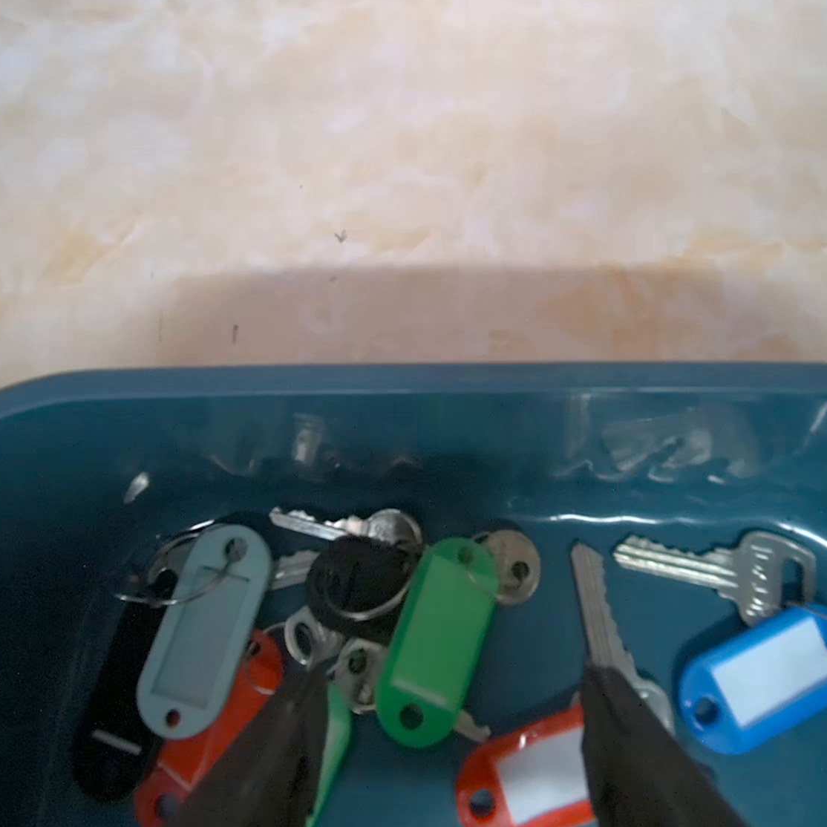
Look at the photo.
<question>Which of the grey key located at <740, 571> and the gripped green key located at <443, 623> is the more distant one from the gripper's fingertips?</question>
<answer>grey key</answer>
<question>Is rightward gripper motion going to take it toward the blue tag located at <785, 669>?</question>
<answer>Yes.</answer>
